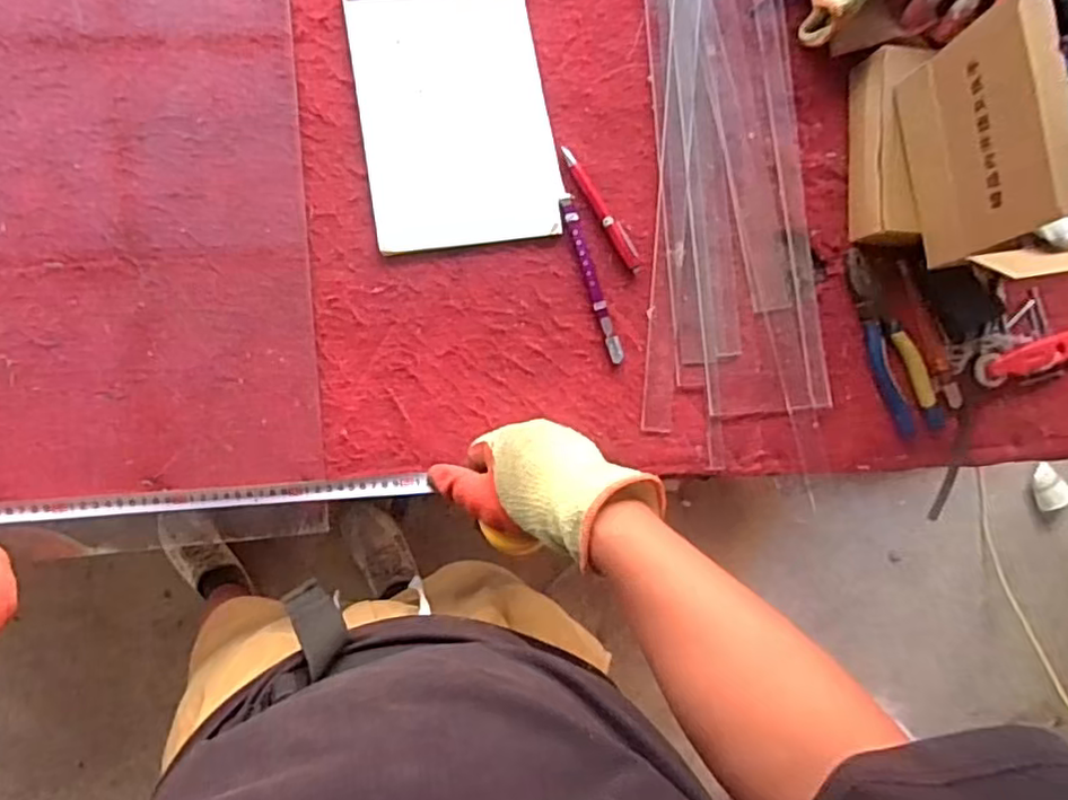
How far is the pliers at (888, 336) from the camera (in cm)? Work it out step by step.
Edges: (850, 249), (932, 433)
Real size across the view ≈ 20.6 cm
Size in the image = √((932 - 850)² + (433 - 249)²) = 201 px
Focal length ≈ 710 px
Depth = focal length × real size / size in the image = 710 × 20.6 / 201 = 72.8 cm
